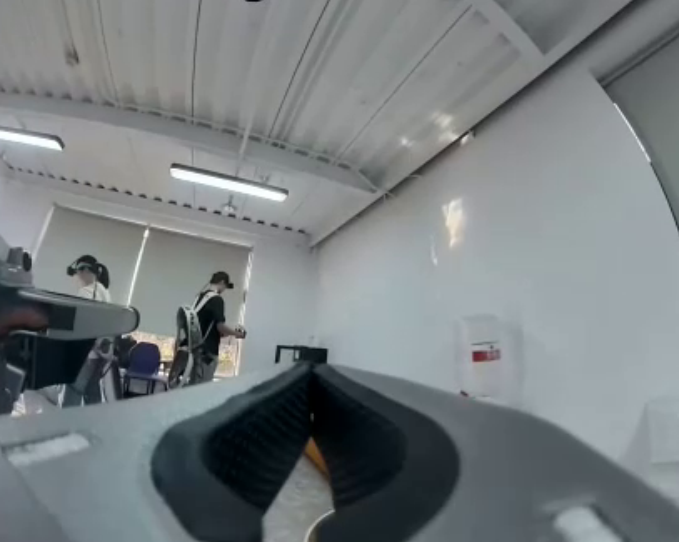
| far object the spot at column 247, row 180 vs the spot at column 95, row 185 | the spot at column 95, row 185 |
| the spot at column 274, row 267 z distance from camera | 4.02 m |
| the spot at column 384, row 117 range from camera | 1.88 m |
